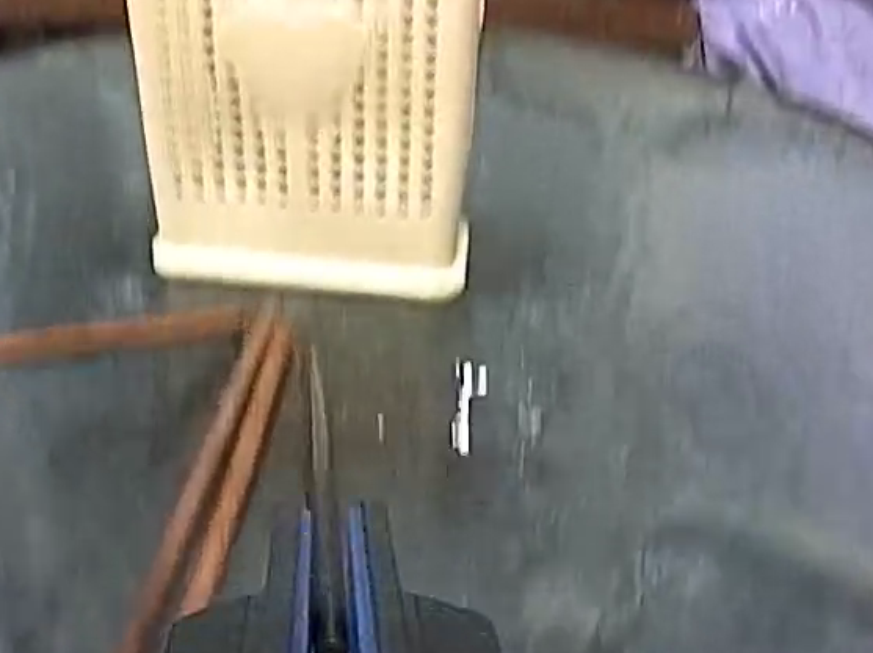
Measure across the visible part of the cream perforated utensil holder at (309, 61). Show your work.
Actual size: about 13.3 cm
Opposite edges: (140, 91), (474, 91)
Size in the image = 474 - 140 = 334 px
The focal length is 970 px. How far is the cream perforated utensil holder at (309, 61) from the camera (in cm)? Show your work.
Distance from the camera = focal length * actual size / size in the image = 970 * 13.3 / 334 = 38.6 cm
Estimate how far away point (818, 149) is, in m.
0.549
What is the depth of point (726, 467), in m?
0.303
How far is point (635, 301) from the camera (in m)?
0.397
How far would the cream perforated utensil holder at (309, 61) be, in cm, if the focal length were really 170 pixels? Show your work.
Distance from the camera = focal length * actual size / size in the image = 170 * 13.3 / 334 = 6.8 cm
